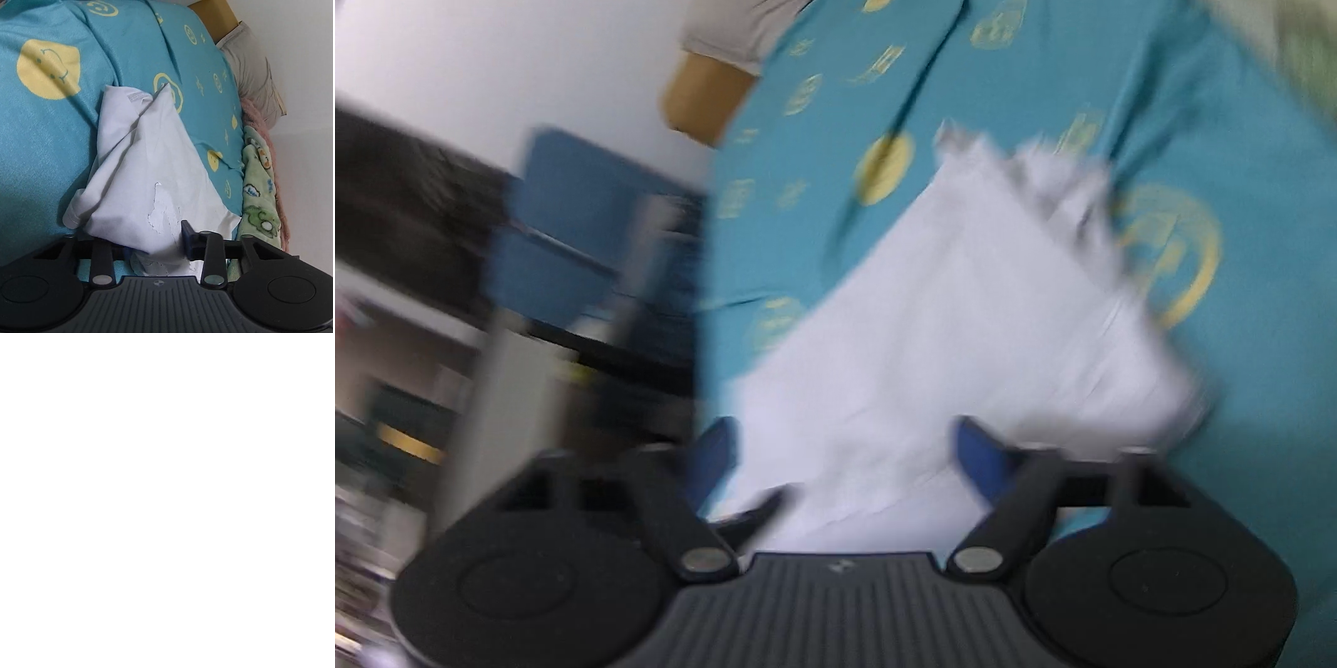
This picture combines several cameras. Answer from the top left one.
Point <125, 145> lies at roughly 139 mm from the camera.
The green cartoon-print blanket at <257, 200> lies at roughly 676 mm from the camera.
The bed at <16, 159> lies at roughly 100 mm from the camera.
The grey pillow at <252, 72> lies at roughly 890 mm from the camera.
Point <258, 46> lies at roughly 835 mm from the camera.
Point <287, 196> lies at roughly 964 mm from the camera.
